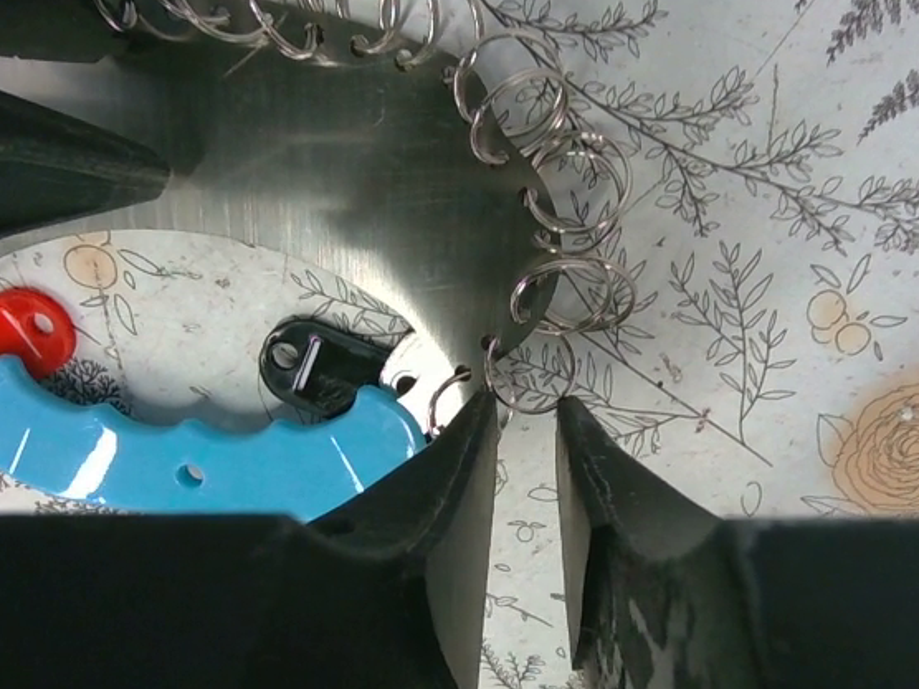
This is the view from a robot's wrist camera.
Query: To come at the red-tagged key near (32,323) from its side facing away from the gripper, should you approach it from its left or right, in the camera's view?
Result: left
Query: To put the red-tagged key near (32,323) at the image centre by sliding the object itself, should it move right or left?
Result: right
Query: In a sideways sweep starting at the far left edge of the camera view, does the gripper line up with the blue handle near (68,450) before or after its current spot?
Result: before
